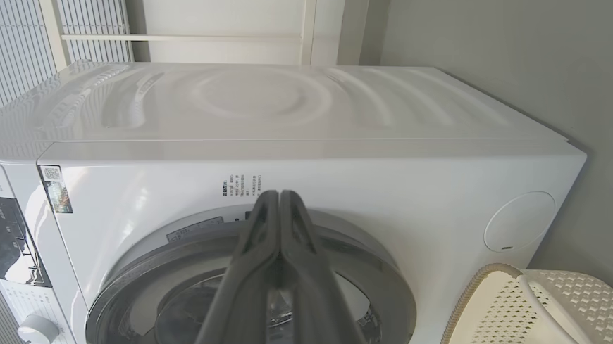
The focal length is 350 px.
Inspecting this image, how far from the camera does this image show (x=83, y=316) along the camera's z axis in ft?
1.539

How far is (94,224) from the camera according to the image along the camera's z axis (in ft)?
1.261

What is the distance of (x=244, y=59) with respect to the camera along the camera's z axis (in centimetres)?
108.9

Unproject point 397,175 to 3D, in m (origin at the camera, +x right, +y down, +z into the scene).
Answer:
(0.105, 0.004, 0.423)

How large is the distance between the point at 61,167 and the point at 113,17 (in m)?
0.826

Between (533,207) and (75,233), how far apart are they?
1.932ft

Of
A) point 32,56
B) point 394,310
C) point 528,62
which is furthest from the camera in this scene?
point 32,56

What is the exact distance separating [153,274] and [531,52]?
0.626m

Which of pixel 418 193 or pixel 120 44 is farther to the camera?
pixel 120 44

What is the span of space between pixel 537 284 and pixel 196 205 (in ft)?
1.322

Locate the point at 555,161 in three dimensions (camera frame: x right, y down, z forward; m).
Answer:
(0.306, -0.014, 0.457)

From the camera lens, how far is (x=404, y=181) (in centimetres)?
43.0

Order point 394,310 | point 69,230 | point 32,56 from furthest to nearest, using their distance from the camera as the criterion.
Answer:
point 32,56
point 394,310
point 69,230

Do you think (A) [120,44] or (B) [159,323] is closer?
(B) [159,323]

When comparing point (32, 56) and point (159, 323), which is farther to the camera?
point (32, 56)

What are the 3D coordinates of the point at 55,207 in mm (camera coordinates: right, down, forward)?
(-290, 43, 366)

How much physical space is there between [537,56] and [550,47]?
0.082ft

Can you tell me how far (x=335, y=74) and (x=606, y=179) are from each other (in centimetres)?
42.3

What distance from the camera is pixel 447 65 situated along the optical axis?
2.474 feet

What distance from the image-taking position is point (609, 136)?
451 millimetres

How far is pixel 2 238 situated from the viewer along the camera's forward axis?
38.9 centimetres

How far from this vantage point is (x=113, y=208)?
378 mm

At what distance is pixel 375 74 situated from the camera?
0.680 m
